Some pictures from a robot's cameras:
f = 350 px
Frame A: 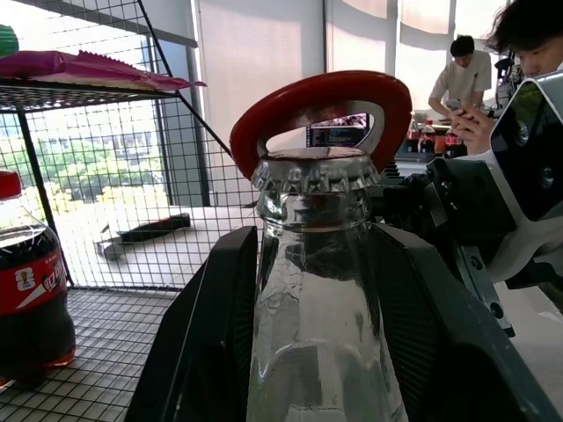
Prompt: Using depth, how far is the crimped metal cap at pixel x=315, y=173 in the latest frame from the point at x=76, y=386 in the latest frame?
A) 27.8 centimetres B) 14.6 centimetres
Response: A) 27.8 centimetres

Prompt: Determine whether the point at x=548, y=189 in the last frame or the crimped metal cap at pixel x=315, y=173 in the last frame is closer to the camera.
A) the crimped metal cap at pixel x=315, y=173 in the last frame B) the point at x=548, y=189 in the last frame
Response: A) the crimped metal cap at pixel x=315, y=173 in the last frame

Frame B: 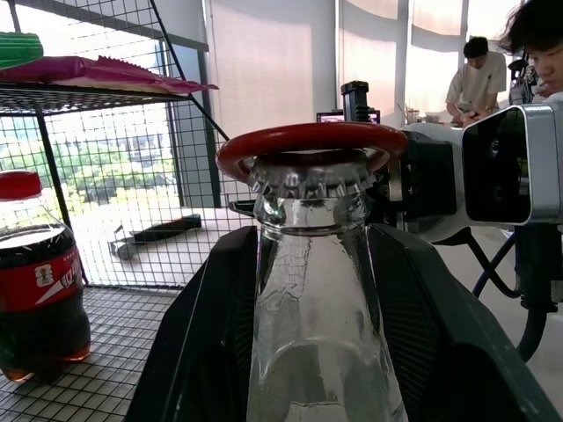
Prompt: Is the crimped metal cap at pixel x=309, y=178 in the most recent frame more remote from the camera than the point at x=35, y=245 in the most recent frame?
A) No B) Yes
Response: A) No

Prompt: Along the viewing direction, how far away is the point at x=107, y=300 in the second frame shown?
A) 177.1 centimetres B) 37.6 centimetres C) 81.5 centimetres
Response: B) 37.6 centimetres

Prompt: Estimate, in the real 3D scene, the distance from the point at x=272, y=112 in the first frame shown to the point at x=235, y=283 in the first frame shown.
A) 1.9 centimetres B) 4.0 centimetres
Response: B) 4.0 centimetres

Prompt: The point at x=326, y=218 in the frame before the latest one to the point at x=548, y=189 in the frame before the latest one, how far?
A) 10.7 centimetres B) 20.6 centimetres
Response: A) 10.7 centimetres

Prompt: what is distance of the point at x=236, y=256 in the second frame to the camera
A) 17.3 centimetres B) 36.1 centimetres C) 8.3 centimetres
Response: C) 8.3 centimetres

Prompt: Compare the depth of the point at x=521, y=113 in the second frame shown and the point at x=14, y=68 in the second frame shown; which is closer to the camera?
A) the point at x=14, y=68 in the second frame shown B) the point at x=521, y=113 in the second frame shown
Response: B) the point at x=521, y=113 in the second frame shown

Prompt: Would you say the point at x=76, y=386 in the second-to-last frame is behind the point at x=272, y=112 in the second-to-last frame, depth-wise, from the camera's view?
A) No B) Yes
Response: B) Yes

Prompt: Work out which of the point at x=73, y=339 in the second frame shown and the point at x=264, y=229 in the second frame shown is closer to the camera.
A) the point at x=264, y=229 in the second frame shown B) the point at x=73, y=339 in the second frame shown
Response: A) the point at x=264, y=229 in the second frame shown

